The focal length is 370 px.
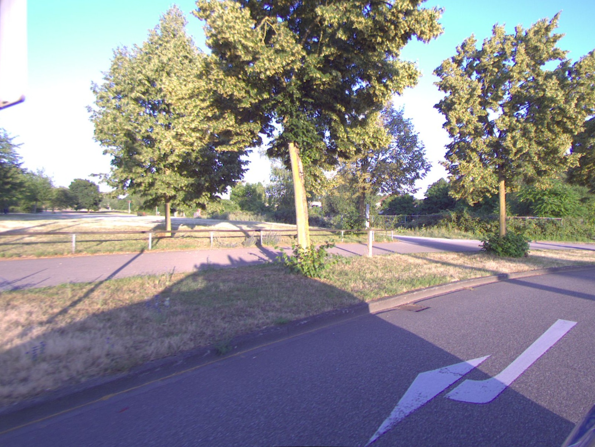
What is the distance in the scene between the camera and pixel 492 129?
14.7 m

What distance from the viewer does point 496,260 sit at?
12.4m

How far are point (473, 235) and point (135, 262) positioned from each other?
2322 cm

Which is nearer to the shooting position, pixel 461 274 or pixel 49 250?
pixel 461 274

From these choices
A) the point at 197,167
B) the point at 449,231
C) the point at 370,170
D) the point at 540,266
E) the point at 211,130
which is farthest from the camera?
the point at 449,231

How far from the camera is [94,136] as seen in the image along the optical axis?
13.9 metres

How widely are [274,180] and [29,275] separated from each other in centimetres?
546

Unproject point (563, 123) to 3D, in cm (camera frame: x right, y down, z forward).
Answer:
(938, -340, 1266)

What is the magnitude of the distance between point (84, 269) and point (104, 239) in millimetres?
6195

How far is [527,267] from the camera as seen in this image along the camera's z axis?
1061cm

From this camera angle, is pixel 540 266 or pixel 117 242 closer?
pixel 540 266

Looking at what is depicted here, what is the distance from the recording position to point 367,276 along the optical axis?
866 cm

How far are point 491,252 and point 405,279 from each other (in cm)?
847

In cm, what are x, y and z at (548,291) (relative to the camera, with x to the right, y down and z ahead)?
(541, 140, 780)

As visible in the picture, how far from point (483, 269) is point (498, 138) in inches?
221

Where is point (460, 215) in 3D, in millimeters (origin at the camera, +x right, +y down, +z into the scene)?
(14097, -641, 31511)

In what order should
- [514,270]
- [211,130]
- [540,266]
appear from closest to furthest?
1. [211,130]
2. [514,270]
3. [540,266]

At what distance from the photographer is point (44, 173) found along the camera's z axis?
6712 centimetres

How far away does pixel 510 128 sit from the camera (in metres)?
13.1

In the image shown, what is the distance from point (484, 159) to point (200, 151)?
10.5 metres

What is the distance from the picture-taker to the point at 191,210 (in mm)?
15086

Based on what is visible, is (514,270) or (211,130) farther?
(514,270)

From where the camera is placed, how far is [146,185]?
603 inches
